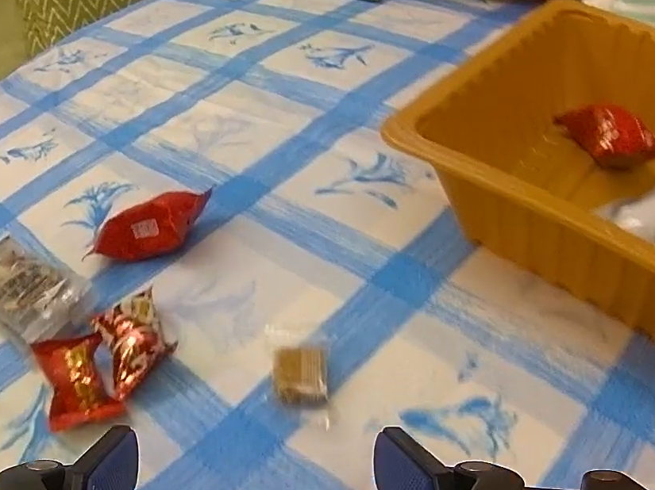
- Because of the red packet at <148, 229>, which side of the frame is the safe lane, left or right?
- right
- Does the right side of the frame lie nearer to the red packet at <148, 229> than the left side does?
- no
